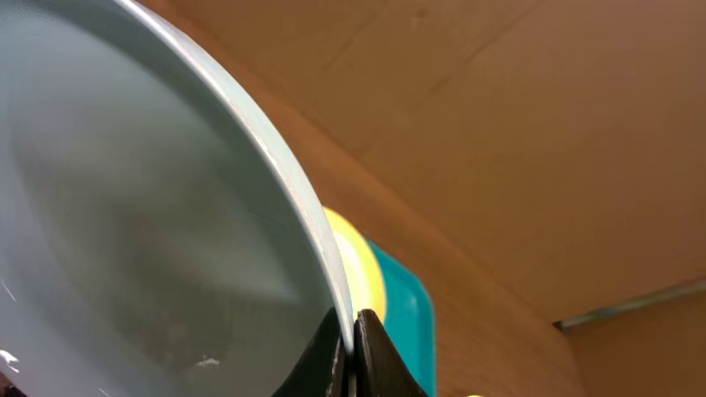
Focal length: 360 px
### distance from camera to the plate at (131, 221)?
4.6 inches

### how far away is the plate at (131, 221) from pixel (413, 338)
17.3 inches

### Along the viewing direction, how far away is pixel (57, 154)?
4.6 inches

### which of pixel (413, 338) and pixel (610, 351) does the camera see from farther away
pixel (610, 351)

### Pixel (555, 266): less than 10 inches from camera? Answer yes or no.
no

